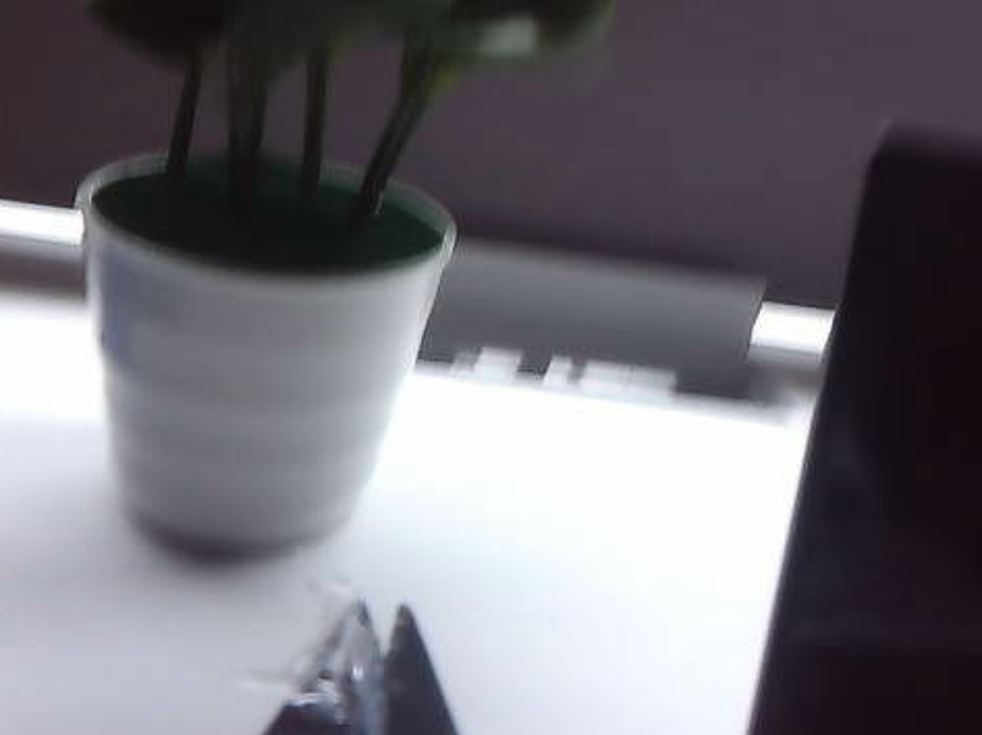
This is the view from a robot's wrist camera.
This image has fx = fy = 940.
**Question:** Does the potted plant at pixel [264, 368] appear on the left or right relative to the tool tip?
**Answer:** left

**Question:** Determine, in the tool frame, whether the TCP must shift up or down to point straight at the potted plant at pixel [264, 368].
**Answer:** down

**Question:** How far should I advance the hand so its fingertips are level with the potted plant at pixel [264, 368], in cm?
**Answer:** approx. 23.5 cm

